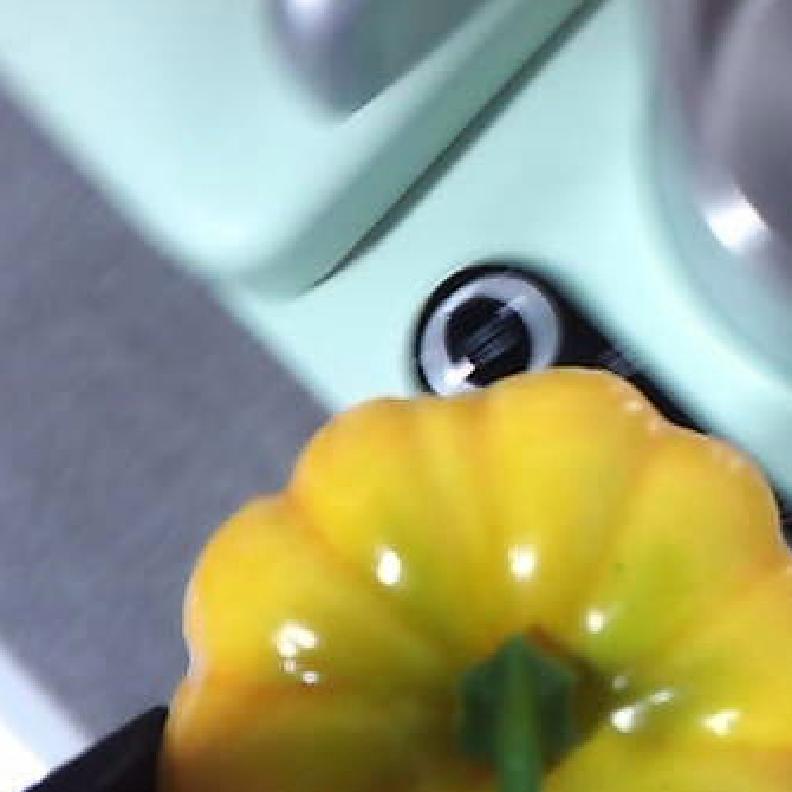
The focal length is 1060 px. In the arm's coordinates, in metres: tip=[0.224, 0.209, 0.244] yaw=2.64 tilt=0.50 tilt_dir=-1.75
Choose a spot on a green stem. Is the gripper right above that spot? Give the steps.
Green stem: at (521, 731)
Going straight down, the gripper lands at: (512, 739)
Error right in the picture ~ 0.005 m
Error up in the picture ~ 0.004 m
Picture right, in the arm's axes = (cos(yaw), sin(yaw)) = (cos(2.64), sin(2.64)) = (-0.877, 0.481)
Picture up, in the arm's axes = (-sin(yaw), cos(yaw)) = (-0.481, -0.877)
Move = error right * picture right + error up * picture up = 0.005 * (-0.877, 0.481) + 0.004 * (-0.481, -0.877) = (-0.006, -0.001) m
New position = tip + move = (0.224, 0.209) + (-0.006, -0.001) = (0.218, 0.208) m
Length of the move = sqrt((-0.006)**2 + (-0.001)**2) = 0.006 m
Lined up (within 0.02 m)? 0.006 < 0.02, so yes
